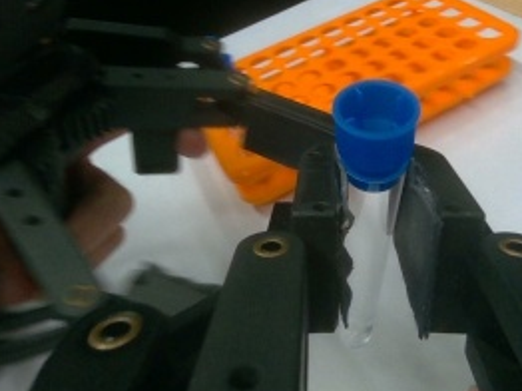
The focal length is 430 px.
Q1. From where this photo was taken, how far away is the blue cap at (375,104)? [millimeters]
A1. about 72 mm

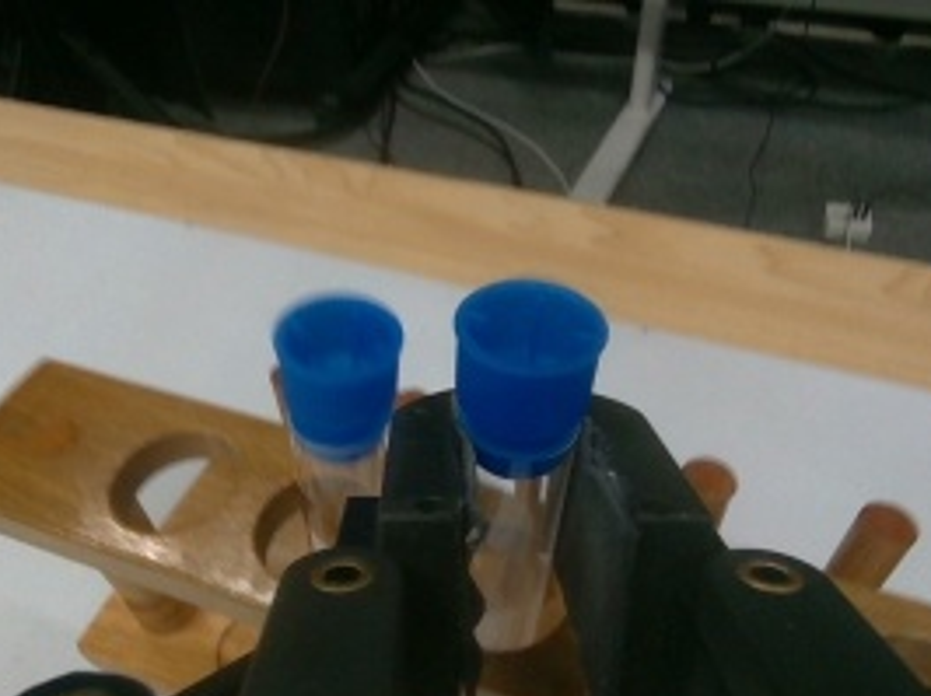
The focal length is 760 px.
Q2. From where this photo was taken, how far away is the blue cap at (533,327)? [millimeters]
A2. about 74 mm

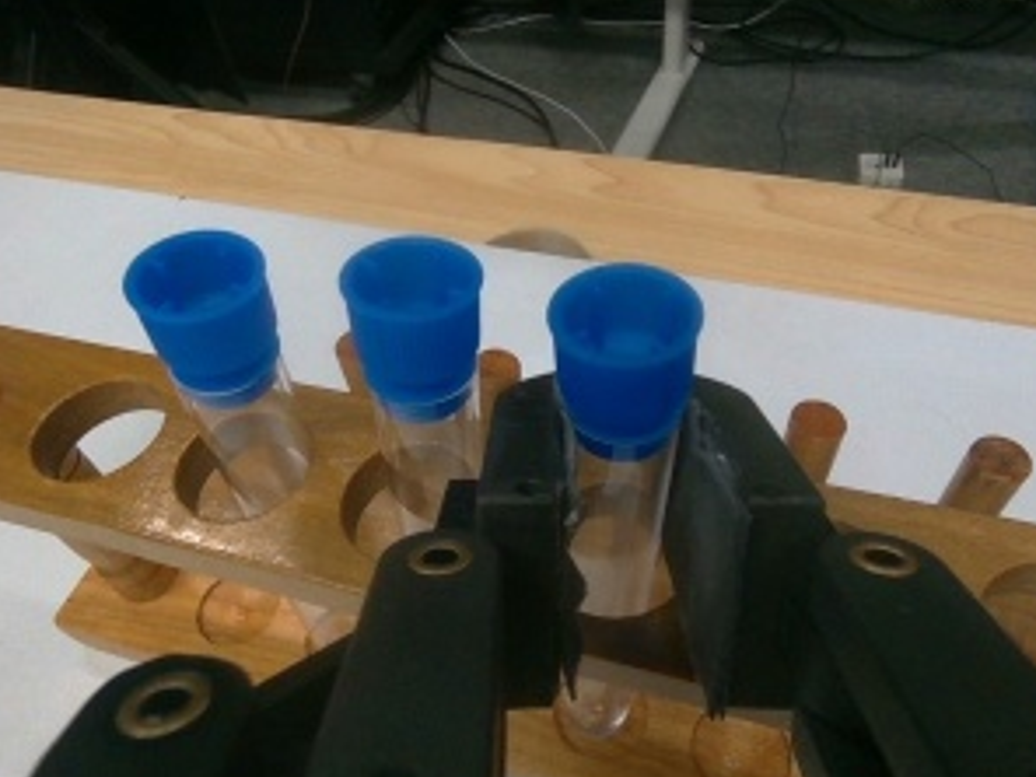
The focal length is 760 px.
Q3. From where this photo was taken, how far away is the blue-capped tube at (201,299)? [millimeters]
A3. about 94 mm

